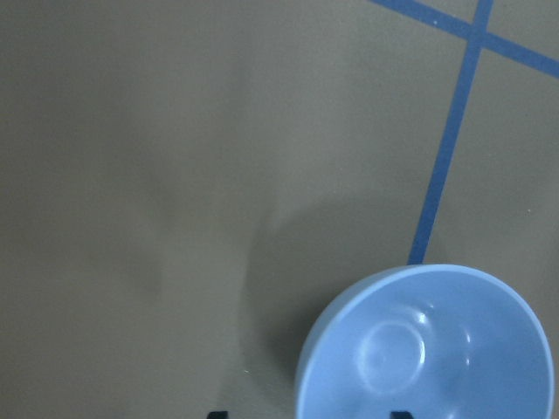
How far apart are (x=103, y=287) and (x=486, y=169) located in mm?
246

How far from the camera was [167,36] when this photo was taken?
0.23 m

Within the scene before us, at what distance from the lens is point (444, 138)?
0.28 m

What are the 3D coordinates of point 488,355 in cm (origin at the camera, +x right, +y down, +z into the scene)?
(10.3, 8.8, 25.6)

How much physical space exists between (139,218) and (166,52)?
9.3 centimetres

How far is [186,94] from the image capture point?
9.38 inches

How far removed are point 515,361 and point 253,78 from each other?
0.731 feet

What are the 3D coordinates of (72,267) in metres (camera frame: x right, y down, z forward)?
(-0.134, 0.031, 0.232)

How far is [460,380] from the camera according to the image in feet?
0.87

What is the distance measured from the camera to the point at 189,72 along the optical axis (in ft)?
0.78

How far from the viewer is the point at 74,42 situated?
22.4cm

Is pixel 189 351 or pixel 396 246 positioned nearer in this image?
pixel 189 351

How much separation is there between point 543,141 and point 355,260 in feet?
0.51

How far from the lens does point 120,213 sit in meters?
0.23

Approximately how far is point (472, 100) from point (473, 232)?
0.09m

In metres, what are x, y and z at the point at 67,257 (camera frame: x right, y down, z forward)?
(-0.135, 0.026, 0.231)

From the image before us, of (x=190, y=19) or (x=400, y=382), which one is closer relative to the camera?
(x=190, y=19)

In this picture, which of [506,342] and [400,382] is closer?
[506,342]

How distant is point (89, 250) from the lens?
0.23 metres

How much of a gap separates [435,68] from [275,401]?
0.763 ft

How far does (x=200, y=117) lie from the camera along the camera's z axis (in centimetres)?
24.0
